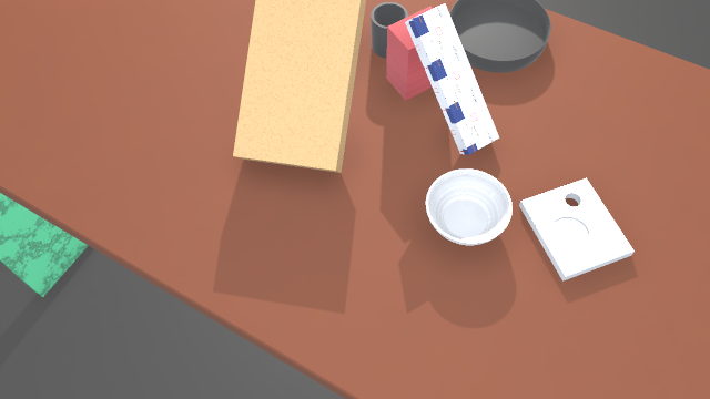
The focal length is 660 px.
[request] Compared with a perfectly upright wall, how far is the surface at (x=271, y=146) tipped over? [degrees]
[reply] 60
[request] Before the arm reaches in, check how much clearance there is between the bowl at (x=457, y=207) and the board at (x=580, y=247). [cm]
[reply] 2.6
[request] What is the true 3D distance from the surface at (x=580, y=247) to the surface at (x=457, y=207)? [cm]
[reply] 14.3
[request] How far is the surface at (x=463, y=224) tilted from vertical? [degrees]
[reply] 90
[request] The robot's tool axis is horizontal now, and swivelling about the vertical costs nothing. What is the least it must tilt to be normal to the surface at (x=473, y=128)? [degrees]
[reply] 49
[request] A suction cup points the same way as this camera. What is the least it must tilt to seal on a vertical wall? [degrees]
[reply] 59
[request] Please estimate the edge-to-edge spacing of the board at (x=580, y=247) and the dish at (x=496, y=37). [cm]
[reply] 18.2
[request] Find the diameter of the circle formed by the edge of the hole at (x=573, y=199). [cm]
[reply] 1.8
